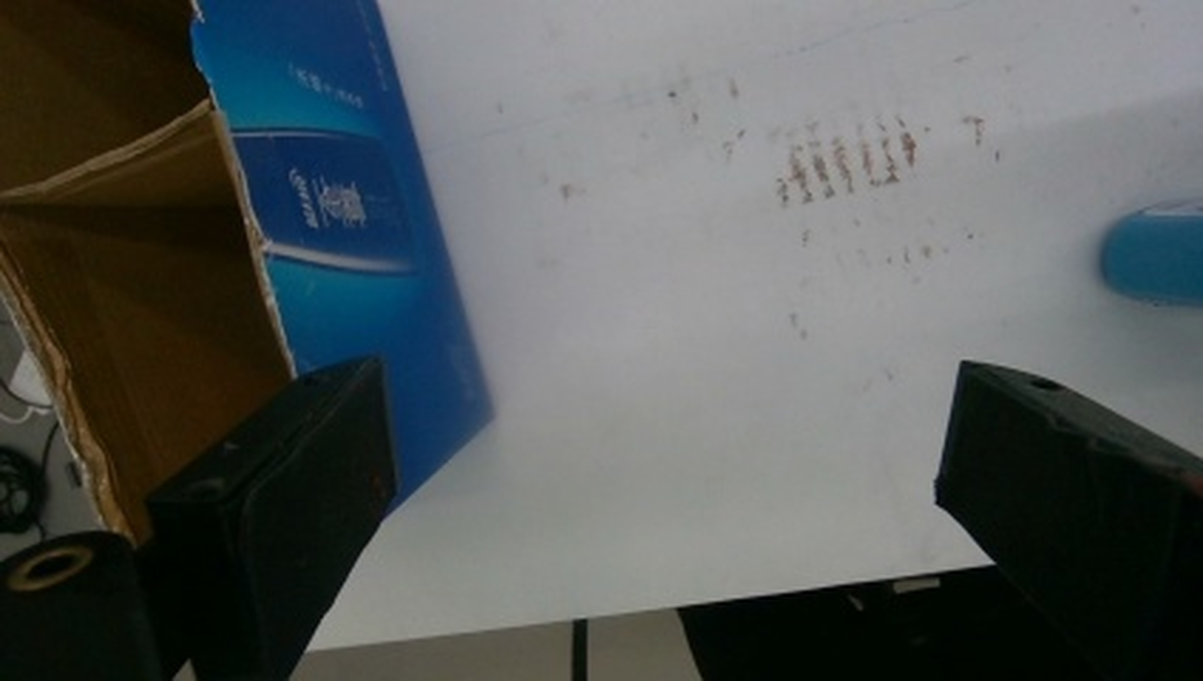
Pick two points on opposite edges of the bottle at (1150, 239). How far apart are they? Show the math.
Actual size ≈ 4.3 cm
Edges: (1150, 208), (1150, 299)
Size in the image = 299 - 208 = 91 px
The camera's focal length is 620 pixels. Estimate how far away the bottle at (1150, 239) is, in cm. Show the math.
Depth = focal length · actual size / size in the image = 620 · 4.3 / 91 = 29.3 cm
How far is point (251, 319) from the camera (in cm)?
31.7
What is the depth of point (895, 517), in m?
0.355
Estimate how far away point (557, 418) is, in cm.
36.8
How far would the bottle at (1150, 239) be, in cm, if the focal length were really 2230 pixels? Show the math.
Depth = focal length · actual size / size in the image = 2230 · 4.3 / 91 = 105.4 cm
